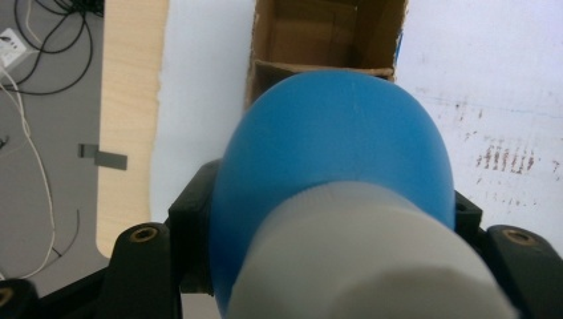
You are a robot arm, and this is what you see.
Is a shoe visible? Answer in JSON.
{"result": false}

box visible? Answer in JSON.
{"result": true}

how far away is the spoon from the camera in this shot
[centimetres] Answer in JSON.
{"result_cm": null}

How long would a straight line from the spot at pixel (404, 47) to the spot at pixel (456, 28) be, in centimetres? Answer in JSON.
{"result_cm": 6.4}

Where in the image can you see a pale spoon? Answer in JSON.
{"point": null}

